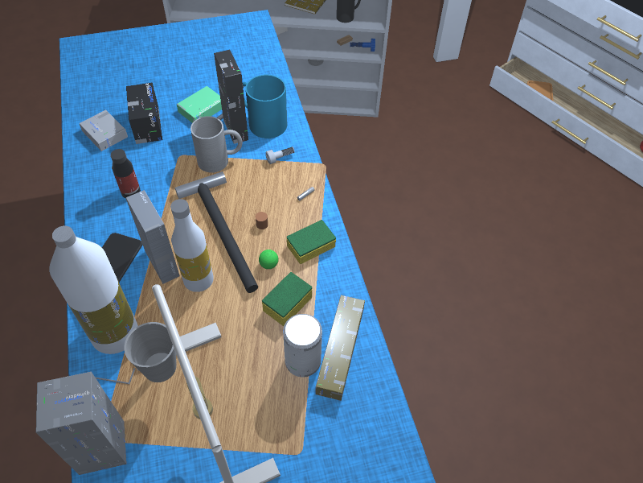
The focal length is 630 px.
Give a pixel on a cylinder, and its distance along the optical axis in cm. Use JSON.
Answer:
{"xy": [261, 220], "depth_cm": 131.0}

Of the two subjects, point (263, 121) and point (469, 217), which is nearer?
point (263, 121)

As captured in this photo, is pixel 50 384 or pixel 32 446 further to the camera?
pixel 32 446

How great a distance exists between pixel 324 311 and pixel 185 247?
29.5 cm

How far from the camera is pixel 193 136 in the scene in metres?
1.351

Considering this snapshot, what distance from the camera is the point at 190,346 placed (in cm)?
115.6

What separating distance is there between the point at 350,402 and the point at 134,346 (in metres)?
0.385

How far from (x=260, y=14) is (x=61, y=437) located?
129.5 centimetres

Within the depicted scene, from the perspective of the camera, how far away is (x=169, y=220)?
52.78 inches

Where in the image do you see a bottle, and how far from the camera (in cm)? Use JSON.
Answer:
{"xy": [190, 249], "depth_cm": 112.5}

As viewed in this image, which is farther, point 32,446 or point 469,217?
point 469,217

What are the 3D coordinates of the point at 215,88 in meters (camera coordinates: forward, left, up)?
(1.591, 0.270, 0.386)

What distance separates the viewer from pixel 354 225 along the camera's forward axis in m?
2.287

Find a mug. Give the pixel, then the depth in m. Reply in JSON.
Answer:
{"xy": [212, 147], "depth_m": 1.362}

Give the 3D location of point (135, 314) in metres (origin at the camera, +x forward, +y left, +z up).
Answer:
(1.206, 0.358, -0.140)

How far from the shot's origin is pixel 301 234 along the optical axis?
1284mm

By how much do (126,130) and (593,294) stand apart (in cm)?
159.2

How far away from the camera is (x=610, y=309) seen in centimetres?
209.9

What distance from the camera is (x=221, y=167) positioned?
4.669ft

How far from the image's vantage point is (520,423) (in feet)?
6.116

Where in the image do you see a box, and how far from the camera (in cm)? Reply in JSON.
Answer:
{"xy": [231, 94], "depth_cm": 136.1}
